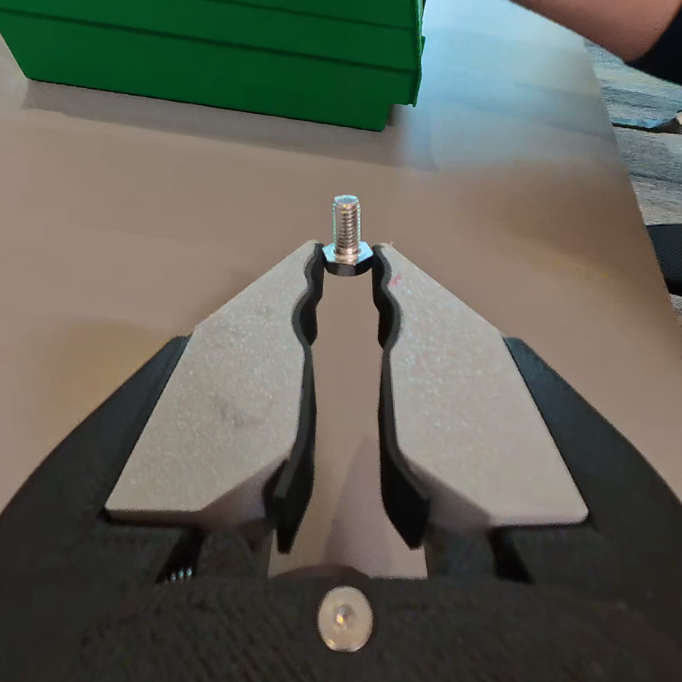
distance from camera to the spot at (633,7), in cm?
~28.8 cm
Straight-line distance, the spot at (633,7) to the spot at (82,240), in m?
~0.377 m
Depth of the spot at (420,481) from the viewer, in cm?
~7.1 cm
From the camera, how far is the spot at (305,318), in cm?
~10.8 cm
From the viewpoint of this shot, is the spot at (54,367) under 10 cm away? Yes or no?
no
